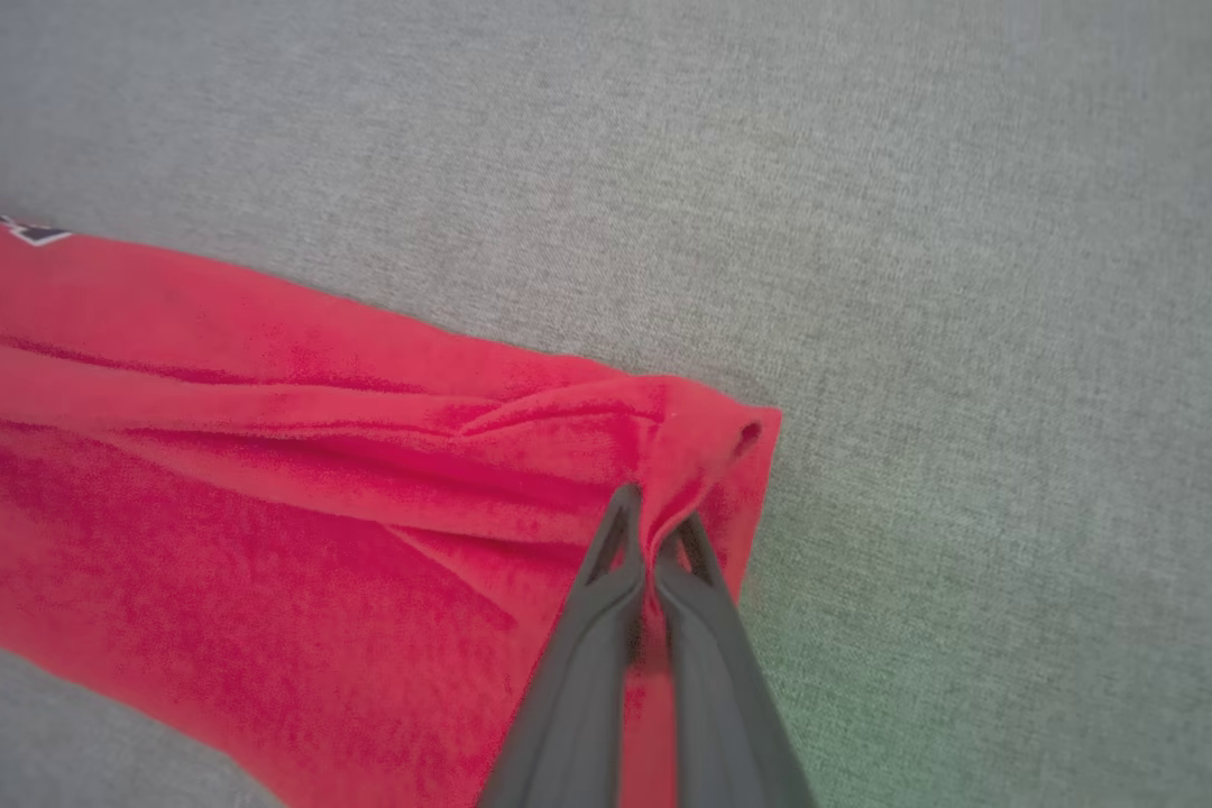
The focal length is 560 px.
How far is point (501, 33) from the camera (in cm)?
19.8
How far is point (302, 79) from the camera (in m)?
0.202
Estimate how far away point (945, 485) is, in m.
0.133
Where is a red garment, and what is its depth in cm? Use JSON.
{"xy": [273, 484], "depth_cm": 14.4}
